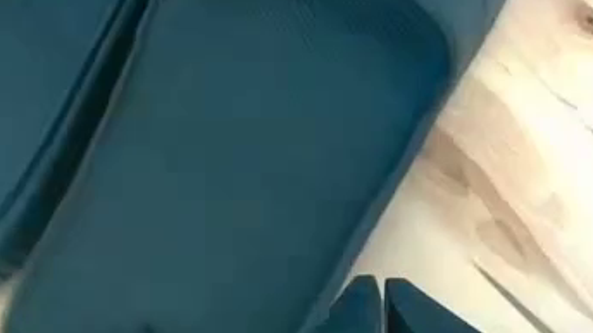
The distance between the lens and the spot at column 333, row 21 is 13.0 centimeters.
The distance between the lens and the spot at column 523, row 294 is 15.8 centimeters.
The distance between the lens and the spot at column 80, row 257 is 13.9 centimeters.
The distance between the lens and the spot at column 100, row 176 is 13.9 centimeters.
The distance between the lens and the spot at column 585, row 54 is 17.6 centimeters.
